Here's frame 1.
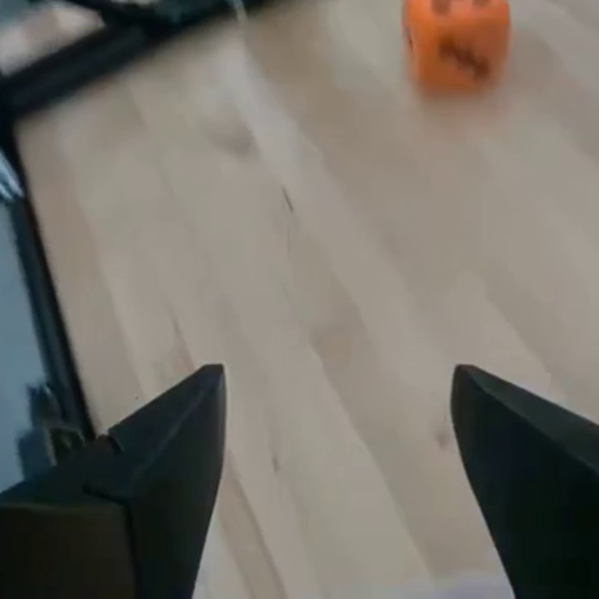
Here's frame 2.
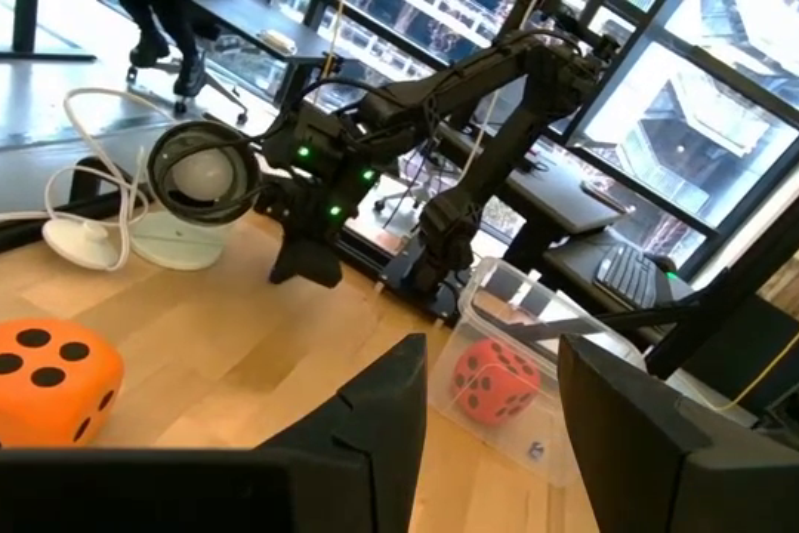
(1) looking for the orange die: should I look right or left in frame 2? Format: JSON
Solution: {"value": "left"}
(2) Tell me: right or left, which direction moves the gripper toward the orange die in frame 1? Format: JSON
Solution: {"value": "right"}
